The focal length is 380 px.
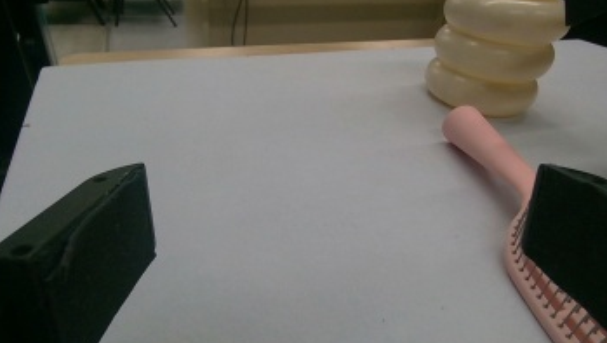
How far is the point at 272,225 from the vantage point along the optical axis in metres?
0.21

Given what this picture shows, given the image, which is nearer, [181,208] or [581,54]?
[181,208]

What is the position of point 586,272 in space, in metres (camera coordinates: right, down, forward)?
(0.053, 0.019, 0.071)

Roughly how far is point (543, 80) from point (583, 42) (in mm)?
254

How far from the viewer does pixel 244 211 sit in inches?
8.41

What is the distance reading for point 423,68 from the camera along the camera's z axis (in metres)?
0.45

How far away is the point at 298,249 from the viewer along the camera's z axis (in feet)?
0.63

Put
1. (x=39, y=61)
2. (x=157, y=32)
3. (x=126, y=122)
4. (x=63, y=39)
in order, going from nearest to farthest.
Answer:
(x=126, y=122) → (x=39, y=61) → (x=63, y=39) → (x=157, y=32)

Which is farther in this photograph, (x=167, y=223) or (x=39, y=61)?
(x=39, y=61)

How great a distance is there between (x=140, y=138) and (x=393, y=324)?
8.21 inches

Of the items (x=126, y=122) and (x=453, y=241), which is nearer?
(x=453, y=241)

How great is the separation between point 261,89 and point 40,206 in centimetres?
21.2

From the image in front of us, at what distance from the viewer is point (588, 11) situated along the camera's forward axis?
0.755 feet

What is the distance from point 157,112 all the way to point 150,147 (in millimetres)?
54

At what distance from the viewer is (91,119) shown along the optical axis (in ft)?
0.94

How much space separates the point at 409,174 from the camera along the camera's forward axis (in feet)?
0.86

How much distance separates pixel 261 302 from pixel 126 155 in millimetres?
146

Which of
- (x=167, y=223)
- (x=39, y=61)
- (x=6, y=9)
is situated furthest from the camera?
(x=39, y=61)

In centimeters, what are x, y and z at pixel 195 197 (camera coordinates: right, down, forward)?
(-6.3, 1.5, 21.9)

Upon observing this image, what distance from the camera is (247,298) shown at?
6.53 inches

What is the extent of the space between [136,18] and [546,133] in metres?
3.48

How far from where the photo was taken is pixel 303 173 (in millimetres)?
251

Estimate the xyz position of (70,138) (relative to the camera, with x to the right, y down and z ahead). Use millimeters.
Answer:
(-163, -23, 260)
